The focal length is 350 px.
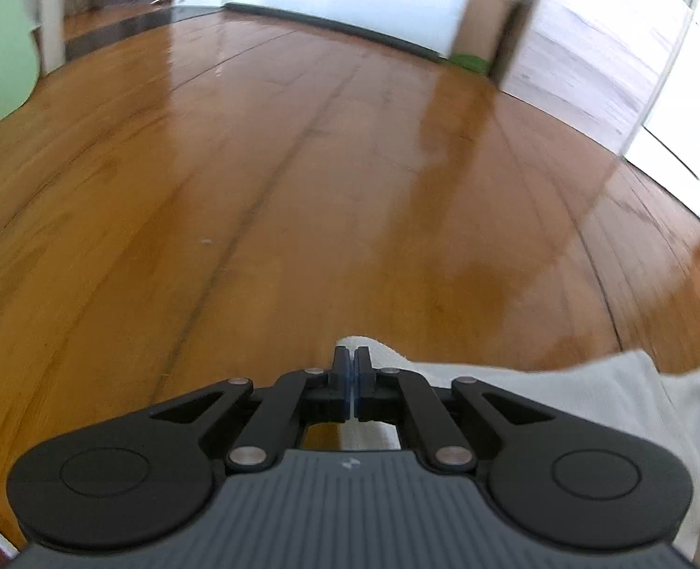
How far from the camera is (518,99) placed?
0.813 meters

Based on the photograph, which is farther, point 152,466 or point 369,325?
point 369,325

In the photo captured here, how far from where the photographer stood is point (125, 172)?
0.912 ft

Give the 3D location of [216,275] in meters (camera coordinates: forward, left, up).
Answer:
(0.230, 0.091, 0.006)

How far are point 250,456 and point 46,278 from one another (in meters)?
0.244

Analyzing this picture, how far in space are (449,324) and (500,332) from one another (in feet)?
0.147

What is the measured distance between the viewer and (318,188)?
0.316 m

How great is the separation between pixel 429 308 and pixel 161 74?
560 millimetres

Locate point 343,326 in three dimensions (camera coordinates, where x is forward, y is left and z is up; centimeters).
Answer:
(22.7, 0.4, -2.7)

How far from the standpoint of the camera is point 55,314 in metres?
0.176

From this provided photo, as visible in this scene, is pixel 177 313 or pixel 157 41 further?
pixel 157 41

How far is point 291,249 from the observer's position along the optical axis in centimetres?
26.0

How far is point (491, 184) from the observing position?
1.332ft

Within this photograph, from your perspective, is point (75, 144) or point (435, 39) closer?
point (75, 144)

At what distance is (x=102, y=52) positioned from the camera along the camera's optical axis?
1.739ft

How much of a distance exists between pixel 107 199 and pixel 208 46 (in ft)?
1.805

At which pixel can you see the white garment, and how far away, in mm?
(580, 387), 221 mm

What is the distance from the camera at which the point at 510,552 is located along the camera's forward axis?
3.8cm
